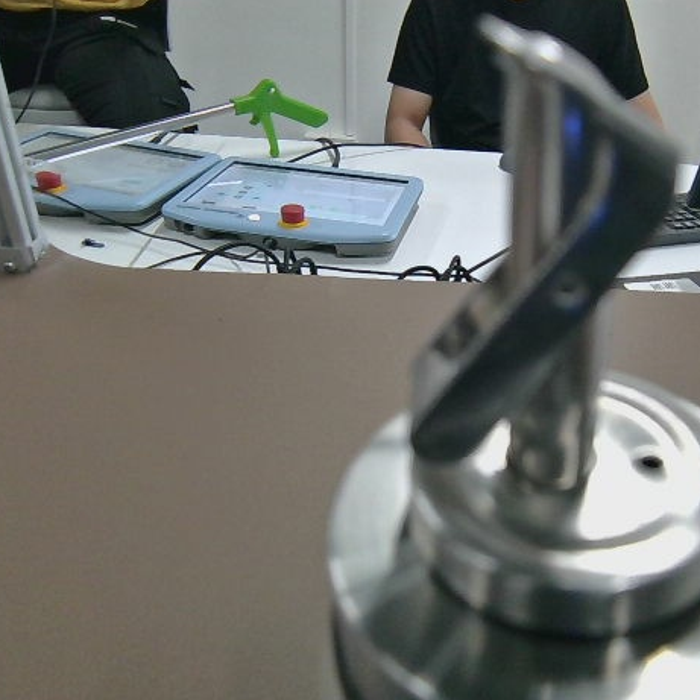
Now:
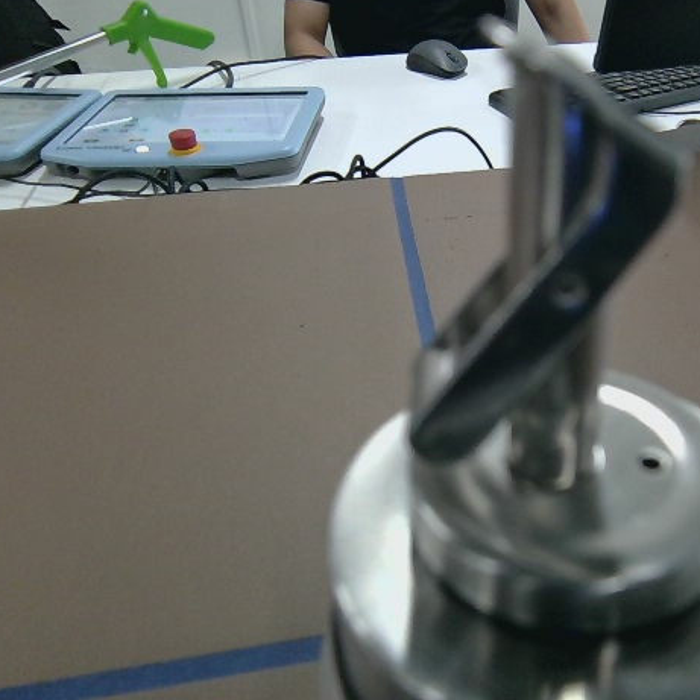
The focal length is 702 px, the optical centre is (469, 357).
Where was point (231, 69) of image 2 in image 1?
[338, 148]
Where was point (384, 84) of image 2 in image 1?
[478, 180]
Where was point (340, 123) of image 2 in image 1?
[435, 215]
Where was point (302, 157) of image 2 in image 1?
[397, 243]
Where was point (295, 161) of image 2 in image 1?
[390, 247]
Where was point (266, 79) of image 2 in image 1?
[368, 162]
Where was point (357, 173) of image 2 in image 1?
[453, 272]
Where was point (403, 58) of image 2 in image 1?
[497, 157]
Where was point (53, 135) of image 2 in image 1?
[175, 193]
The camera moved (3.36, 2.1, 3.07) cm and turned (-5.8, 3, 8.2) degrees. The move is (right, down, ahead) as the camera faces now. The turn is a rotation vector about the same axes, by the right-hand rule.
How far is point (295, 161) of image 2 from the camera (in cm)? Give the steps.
In image 1: (390, 247)
Lens distortion: small
With the camera's turn undone = (390, 247) rotated by (5.8, -3, -8.2) degrees = (330, 187)
Parallax in x = 330 - 295 = 35 px
Pixels from centre = 330 - 469 = -139 px
Depth = (focal length × move right - pixels from centre × move ahead) / parallax = (702 × 3.36 - (-139) × 3.07) / 35 = (2358.72 - (-426.73)) / 35 = 2785.45 / 35 = 79.6 cm
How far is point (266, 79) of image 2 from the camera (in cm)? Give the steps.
In image 1: (368, 162)
Lens distortion: small
With the camera's turn undone = (368, 162) rotated by (5.8, -3, -8.2) degrees = (293, 101)
Parallax in x = 293 - 266 = 27 px
Pixels from centre = 293 - 469 = -176 px
Depth = (focal length × move right - pixels from centre × move ahead) / parallax = (702 × 3.36 - (-176) × 3.07) / 27 = (2358.72 - (-540.32)) / 27 = 2899.04 / 27 = 107.4 cm
